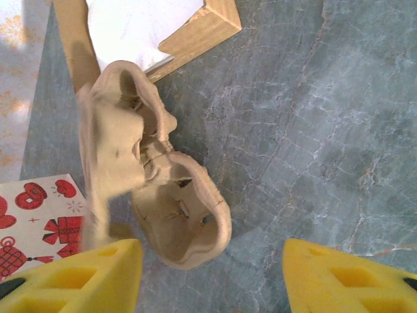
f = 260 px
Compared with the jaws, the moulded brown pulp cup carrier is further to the left in the image.
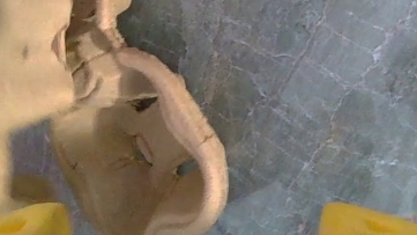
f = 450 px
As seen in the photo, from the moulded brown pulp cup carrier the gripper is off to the right.
